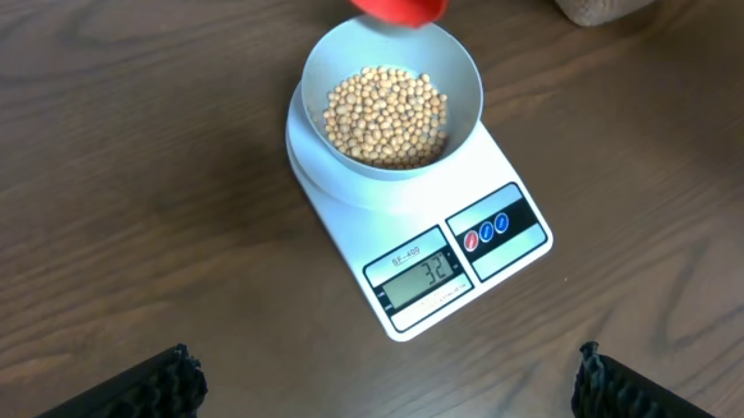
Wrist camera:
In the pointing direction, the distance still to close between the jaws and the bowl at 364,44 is 258 mm.
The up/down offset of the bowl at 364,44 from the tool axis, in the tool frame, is 61 mm up.
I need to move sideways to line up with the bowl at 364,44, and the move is 20 mm to the left.
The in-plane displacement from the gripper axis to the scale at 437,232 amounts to 35 mm to the right and 68 mm down.
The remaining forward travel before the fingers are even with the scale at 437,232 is 212 mm.
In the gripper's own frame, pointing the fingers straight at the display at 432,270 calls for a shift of 30 mm to the right and 91 mm down.
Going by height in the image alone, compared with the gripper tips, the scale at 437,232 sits higher.
